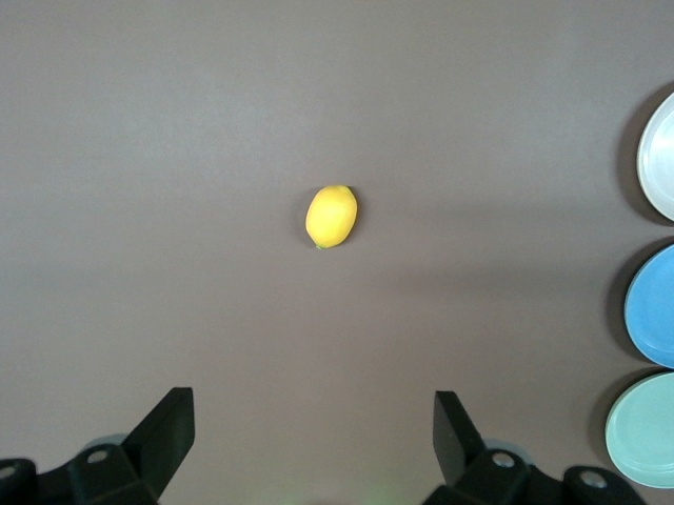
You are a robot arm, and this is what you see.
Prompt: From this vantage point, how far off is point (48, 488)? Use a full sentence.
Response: The z-distance from the camera to point (48, 488) is 99 mm.

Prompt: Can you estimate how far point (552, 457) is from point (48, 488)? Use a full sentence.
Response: The distance of point (48, 488) from point (552, 457) is about 734 mm.

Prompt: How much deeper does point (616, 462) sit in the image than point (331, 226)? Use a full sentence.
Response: Subtracting the depth of point (331, 226) from that of point (616, 462) gives 103 mm.

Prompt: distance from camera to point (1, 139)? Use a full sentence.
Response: Relative to the camera, point (1, 139) sits at a depth of 569 mm.

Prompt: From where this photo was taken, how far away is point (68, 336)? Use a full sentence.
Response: The camera is separated from point (68, 336) by 630 mm.

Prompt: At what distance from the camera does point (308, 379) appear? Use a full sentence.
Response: In this image, the depth of point (308, 379) is roughly 632 mm.

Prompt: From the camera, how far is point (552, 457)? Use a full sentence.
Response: The scene depth at point (552, 457) is 648 mm.

